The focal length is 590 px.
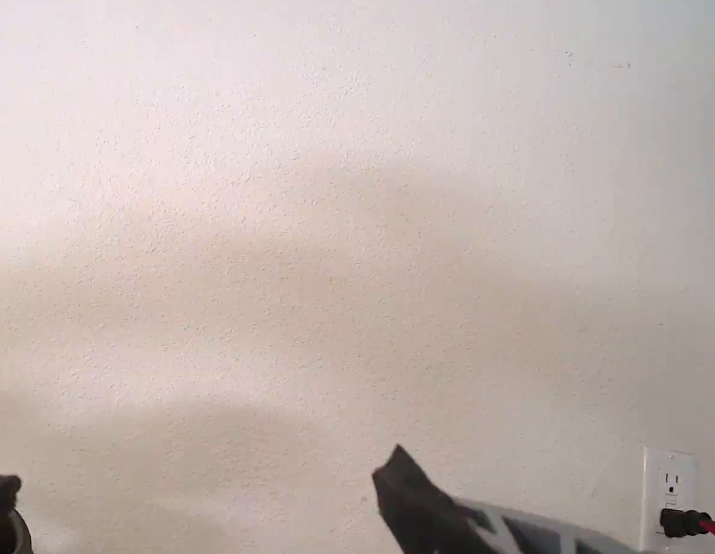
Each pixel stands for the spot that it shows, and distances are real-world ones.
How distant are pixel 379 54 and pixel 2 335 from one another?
0.582 metres

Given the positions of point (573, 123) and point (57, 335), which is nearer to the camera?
point (57, 335)

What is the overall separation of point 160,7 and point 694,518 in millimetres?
868

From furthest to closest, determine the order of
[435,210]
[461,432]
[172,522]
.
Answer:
1. [435,210]
2. [461,432]
3. [172,522]

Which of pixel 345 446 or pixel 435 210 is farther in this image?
pixel 435 210

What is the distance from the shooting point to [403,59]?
0.800 m

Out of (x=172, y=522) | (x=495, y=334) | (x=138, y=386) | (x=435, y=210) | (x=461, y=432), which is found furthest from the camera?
(x=435, y=210)

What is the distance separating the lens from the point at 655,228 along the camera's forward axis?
2.538 feet

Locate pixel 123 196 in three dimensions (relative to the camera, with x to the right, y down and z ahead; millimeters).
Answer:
(-260, -99, 645)

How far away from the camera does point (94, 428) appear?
53.6cm

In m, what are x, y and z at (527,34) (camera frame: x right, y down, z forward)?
(0.237, -0.333, 0.863)

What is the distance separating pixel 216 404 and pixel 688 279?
57.7 cm

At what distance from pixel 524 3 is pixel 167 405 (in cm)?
74.5

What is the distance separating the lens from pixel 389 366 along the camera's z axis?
0.631m

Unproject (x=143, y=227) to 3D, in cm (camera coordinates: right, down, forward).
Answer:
(-23.3, -6.0, 63.4)

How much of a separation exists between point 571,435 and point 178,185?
1.653 ft

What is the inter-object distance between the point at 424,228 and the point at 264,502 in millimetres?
352

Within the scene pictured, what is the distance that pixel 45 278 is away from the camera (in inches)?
23.10

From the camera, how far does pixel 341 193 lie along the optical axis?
0.702 m

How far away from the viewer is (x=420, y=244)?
69.6 centimetres

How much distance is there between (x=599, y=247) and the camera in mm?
744

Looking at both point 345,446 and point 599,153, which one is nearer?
point 345,446

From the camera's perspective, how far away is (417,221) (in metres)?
0.707
